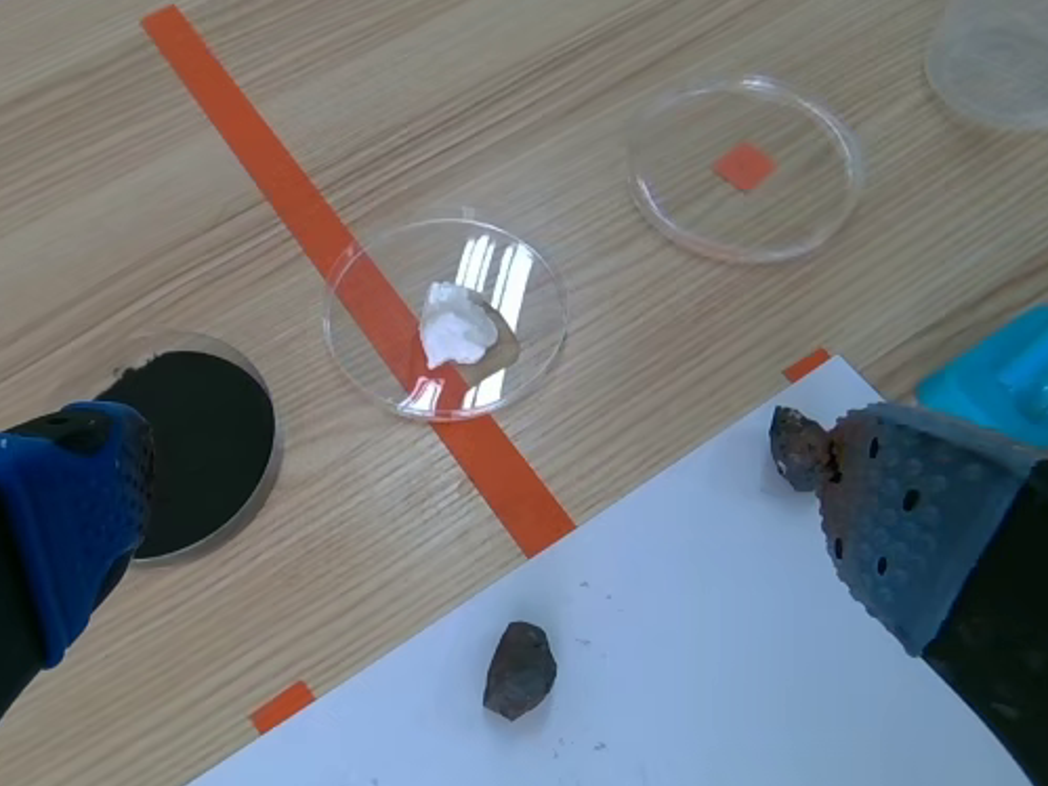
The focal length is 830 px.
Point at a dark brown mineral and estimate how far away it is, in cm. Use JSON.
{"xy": [521, 675], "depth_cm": 23.6}
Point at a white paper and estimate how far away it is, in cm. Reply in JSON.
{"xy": [740, 761], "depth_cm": 24.0}
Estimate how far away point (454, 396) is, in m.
0.296
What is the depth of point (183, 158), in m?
0.356
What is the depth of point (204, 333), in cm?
31.6
